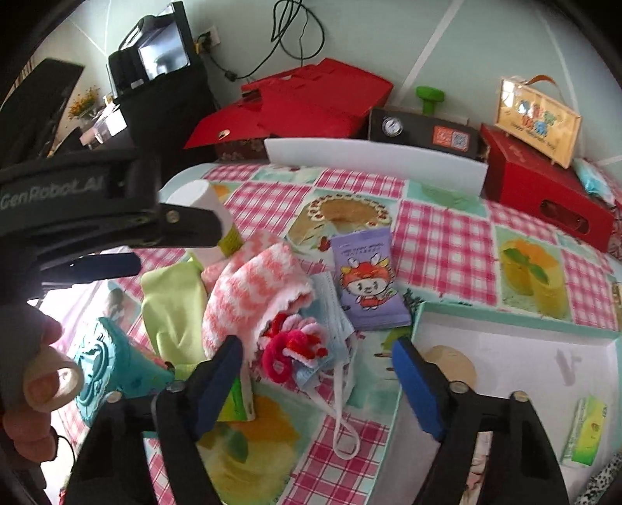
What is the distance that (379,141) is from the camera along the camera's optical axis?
0.323 m

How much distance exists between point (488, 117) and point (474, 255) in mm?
490

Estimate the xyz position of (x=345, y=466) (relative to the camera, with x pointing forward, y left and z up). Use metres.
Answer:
(0.125, -0.021, -0.133)

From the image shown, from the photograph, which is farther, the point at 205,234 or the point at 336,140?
the point at 336,140

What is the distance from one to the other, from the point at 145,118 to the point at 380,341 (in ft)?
2.437

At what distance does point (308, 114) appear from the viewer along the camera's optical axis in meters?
0.342

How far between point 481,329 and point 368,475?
5.72 inches

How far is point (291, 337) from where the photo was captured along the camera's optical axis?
5.59 inches

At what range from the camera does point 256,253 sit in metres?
0.218

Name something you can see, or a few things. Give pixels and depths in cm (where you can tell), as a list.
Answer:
- red-pink hair tie [292, 347]
- desk [443, 248]: 22.6 cm
- wall socket [213, 36]

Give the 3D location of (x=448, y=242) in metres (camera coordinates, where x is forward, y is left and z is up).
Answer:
(0.231, -0.145, 0.035)

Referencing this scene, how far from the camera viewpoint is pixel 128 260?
14.1 cm

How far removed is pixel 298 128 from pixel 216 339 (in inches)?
14.85

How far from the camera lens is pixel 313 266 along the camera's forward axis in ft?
0.785

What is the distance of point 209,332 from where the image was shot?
6.83 inches

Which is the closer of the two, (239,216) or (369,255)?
(369,255)

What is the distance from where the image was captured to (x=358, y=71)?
0.418 m

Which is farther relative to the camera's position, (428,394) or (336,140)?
(336,140)
